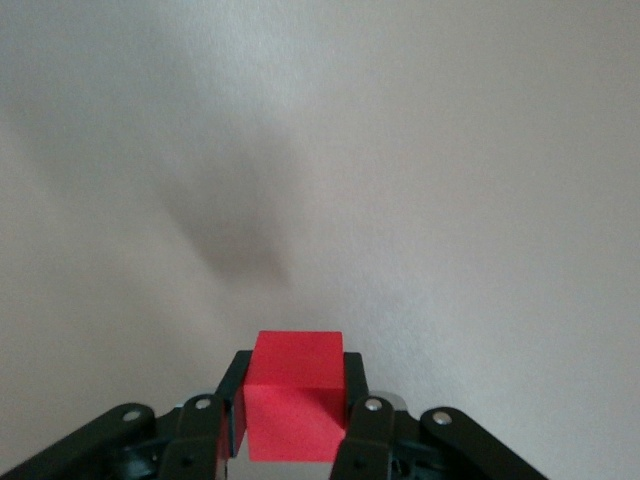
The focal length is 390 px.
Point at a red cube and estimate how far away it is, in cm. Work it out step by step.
Location: (292, 394)
Edge pixels: (295, 331), (295, 461)
Apparent span = 461 - 331 = 130 px
Real span ≈ 4.7 cm
Distance = focal length × real span / apparent span = 390 × 4.7 / 130 = 14.1 cm
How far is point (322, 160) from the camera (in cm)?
20.1
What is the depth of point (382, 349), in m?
0.225
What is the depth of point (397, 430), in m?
0.111
